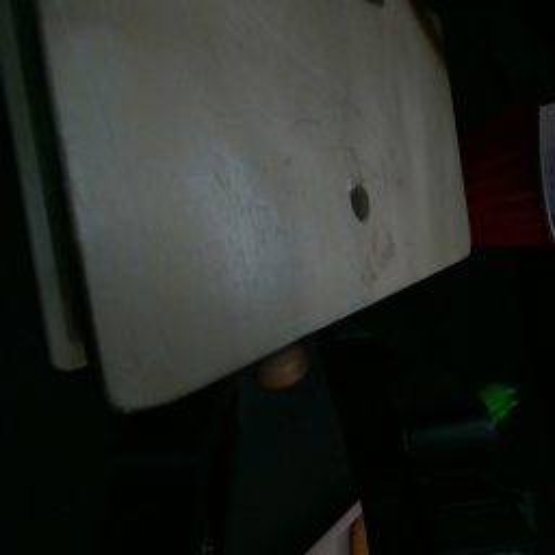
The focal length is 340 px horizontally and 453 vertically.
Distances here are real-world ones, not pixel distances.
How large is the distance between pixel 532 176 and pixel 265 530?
0.227 m

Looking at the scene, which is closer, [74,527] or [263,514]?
[74,527]

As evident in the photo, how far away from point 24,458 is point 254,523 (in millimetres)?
107

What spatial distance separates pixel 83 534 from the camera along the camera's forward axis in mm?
133

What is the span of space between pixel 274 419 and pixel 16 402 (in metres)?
0.117

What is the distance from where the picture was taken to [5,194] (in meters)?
0.125

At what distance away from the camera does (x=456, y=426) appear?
7.2 centimetres

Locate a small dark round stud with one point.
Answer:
[358, 202]

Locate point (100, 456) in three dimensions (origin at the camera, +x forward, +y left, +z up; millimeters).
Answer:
(138, 73, -54)

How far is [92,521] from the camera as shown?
0.443 feet

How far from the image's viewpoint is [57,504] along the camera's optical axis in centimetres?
12.9

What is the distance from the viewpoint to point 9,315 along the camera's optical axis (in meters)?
0.124

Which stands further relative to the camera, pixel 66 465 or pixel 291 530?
pixel 291 530

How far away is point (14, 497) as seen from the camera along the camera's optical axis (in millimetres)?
121

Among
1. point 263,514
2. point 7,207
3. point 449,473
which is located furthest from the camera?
point 263,514

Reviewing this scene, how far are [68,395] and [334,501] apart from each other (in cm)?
15.7

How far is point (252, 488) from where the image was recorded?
178 millimetres

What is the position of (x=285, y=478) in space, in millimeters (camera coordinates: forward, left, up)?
(190, -4, -84)
